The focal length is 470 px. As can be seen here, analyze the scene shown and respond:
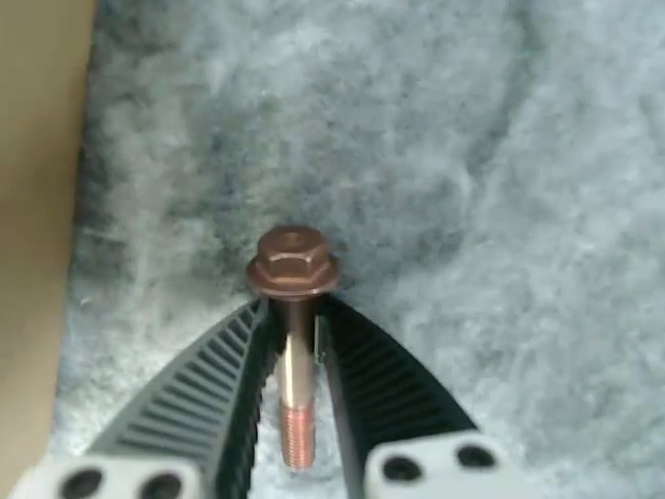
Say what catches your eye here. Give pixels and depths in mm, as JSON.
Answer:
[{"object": "bolt", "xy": [295, 271], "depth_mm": 103}]

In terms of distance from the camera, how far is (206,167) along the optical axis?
10.7cm

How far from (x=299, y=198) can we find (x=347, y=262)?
20 mm

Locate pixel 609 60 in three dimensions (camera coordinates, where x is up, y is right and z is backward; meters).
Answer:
(0.039, 0.056, -0.095)

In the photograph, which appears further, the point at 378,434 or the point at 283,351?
the point at 283,351

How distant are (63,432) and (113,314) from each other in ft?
0.162

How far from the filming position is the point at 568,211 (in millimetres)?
109

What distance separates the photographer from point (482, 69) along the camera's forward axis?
0.316 ft

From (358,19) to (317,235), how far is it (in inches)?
1.80

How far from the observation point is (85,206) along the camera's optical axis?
0.112 meters

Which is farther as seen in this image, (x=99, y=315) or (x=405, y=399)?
(x=99, y=315)

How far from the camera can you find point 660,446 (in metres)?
0.138

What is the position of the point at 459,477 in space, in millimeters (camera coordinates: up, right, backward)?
(-34, 19, -70)

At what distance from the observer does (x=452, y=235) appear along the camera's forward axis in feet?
0.367

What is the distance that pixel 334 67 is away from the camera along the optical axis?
9.7 centimetres

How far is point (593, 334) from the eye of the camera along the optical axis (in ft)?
0.401

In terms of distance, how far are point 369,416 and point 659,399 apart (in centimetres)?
9.5
